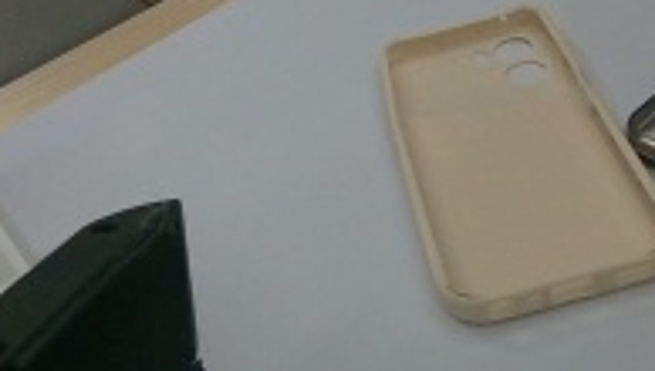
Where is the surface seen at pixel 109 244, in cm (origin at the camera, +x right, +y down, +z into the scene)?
(-2.4, 0.7, 8.6)

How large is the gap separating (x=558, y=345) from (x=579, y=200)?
0.205ft

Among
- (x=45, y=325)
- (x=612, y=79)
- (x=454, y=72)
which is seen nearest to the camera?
(x=45, y=325)

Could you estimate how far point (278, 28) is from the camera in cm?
41.5

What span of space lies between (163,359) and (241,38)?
13.48 inches

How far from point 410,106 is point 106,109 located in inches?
6.44

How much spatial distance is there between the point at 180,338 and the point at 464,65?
265mm

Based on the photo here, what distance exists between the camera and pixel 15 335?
2.72 inches

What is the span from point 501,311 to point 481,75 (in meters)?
0.14

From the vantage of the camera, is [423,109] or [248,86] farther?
[248,86]

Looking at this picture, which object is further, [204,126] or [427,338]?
[204,126]

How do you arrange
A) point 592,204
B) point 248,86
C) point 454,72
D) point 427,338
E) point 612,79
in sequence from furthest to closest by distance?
point 248,86, point 454,72, point 612,79, point 592,204, point 427,338

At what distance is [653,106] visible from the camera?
0.907 feet

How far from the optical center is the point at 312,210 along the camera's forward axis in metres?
0.29

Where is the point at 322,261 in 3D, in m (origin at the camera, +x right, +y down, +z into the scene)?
(-0.001, 0.027, 0.268)

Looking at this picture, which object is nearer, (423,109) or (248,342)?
(248,342)

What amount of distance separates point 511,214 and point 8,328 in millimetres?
209

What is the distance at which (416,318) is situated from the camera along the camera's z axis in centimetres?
23.7

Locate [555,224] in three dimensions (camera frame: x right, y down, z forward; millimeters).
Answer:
(80, 14, 248)

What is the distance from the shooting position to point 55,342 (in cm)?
7.0

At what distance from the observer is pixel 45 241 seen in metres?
0.32

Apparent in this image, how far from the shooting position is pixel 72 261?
8.3 centimetres

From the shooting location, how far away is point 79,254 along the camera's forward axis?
0.276 feet
